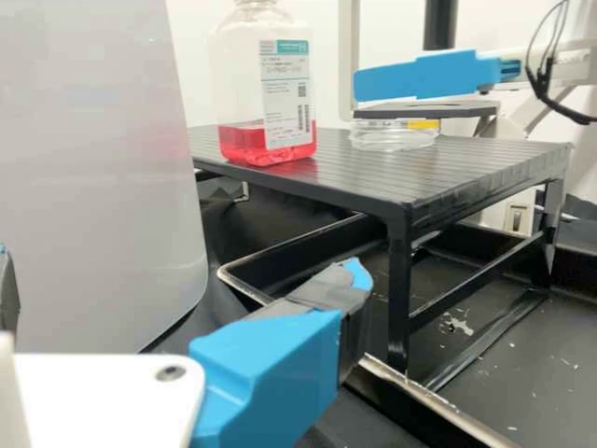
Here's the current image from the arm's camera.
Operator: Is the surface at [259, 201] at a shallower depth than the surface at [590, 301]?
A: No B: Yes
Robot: A
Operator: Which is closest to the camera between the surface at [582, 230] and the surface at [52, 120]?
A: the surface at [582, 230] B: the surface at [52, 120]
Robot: B
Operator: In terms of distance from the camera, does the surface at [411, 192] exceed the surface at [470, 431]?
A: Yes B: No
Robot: A
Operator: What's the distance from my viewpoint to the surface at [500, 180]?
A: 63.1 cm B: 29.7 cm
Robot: B
